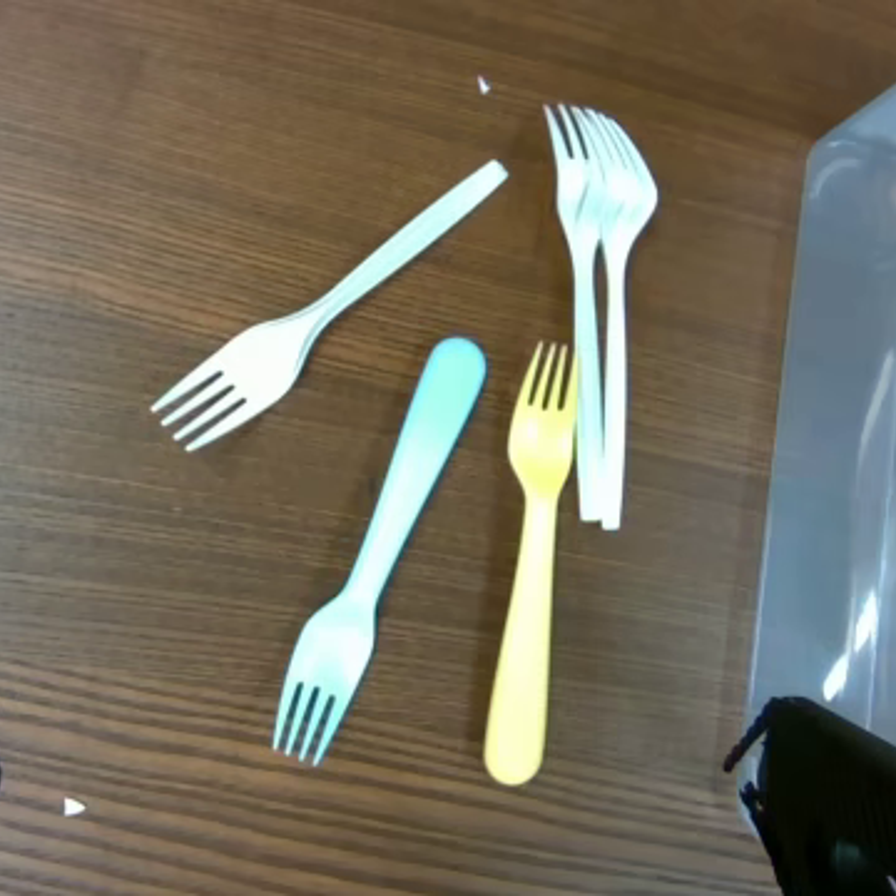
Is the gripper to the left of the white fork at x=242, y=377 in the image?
no

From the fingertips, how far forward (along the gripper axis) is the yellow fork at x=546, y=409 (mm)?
approx. 211 millimeters

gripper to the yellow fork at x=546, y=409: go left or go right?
right

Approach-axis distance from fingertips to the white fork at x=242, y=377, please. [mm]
approx. 196 millimeters

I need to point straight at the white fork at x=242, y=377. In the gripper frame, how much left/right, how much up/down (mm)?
left: 48 millimeters, down: 30 millimeters

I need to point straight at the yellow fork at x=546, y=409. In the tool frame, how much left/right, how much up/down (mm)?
right: 63 millimeters, down: 49 millimeters

